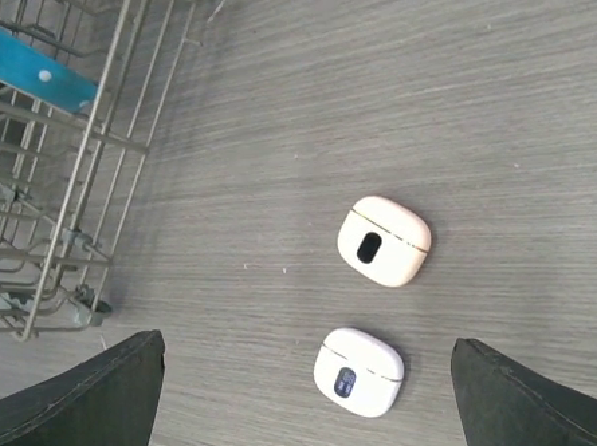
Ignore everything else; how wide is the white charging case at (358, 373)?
About 5.1 centimeters across.
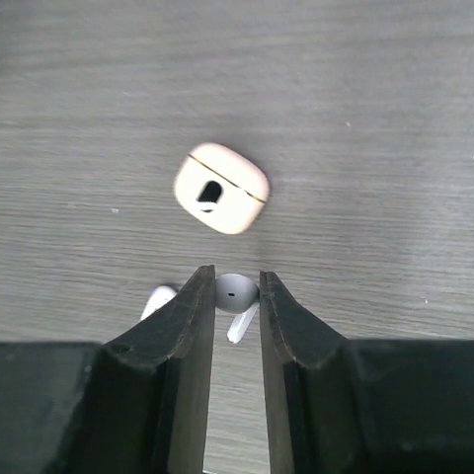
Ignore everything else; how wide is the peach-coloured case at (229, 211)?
About 5.3 centimeters across.
